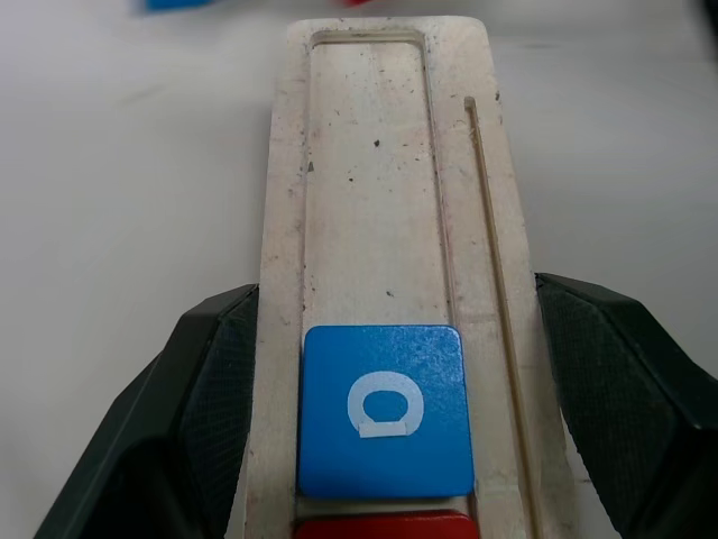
The 3D distance between the point at (x=378, y=408) and the point at (x=570, y=495) comes to 3.9 centimeters.
Checking the pale light-wood rectangular tray at (x=381, y=168) against the point at (x=570, y=495), the one with less depth is the point at (x=570, y=495).
In this image, the depth of the point at (x=330, y=513) is roughly 8.0 centimeters.
The estimated depth of the point at (x=241, y=390) from the camera is 8.4 centimeters.
The point at (x=378, y=408) sits 8.5 centimeters from the camera.
In camera coordinates, the point at (x=327, y=259) has a depth of 10.4 centimeters.
